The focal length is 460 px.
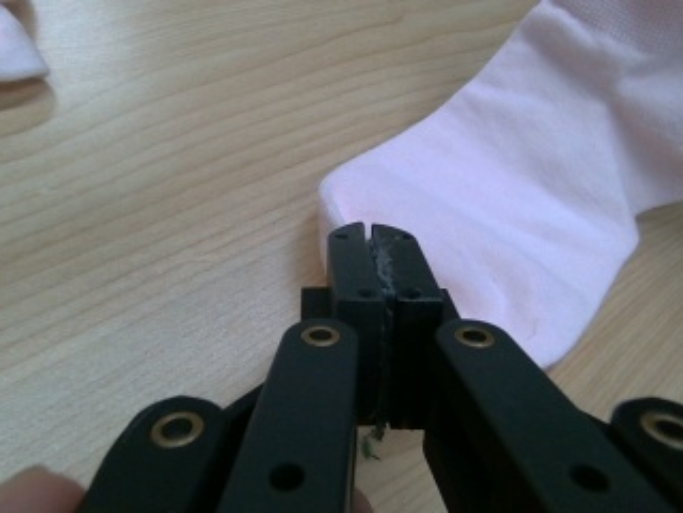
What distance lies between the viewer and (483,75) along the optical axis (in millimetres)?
175

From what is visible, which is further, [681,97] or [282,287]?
[681,97]

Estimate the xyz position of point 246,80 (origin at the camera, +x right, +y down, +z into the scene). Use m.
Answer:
(-0.034, -0.062, 0.163)

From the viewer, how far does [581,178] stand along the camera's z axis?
0.534ft

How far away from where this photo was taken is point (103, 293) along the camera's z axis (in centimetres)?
11.0

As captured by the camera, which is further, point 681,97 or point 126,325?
point 681,97

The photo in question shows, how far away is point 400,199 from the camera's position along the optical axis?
139mm

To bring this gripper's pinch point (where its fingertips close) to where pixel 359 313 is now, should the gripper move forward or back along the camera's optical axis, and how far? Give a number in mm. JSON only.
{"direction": "back", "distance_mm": 44}

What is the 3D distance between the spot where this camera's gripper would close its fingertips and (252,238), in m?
0.037

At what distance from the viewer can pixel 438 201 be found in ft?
0.475

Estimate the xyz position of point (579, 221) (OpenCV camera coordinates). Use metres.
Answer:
(0.080, -0.012, 0.159)

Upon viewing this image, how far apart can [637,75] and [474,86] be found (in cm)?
5.3

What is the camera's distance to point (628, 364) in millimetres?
148

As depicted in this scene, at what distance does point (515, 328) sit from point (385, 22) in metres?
0.152

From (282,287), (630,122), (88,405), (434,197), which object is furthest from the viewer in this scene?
(630,122)

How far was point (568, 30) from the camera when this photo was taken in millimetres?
158

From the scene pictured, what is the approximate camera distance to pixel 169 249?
0.121 meters

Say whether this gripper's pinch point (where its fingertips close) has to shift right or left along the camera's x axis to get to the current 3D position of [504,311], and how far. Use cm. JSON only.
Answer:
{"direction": "right", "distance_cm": 3.8}

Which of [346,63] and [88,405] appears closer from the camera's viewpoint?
[88,405]

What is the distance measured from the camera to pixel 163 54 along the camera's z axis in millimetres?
157

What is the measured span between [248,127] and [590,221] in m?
0.119

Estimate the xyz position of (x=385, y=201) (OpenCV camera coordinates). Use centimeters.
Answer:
(1.3, -1.6, 13.6)

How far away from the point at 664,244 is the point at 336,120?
0.449ft

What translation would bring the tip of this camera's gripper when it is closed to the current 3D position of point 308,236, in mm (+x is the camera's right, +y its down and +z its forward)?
(-15, -8, 25)

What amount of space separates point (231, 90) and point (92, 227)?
0.227 feet

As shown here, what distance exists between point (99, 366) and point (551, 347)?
0.366 ft

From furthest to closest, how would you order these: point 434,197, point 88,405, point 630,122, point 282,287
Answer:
point 630,122 → point 434,197 → point 282,287 → point 88,405
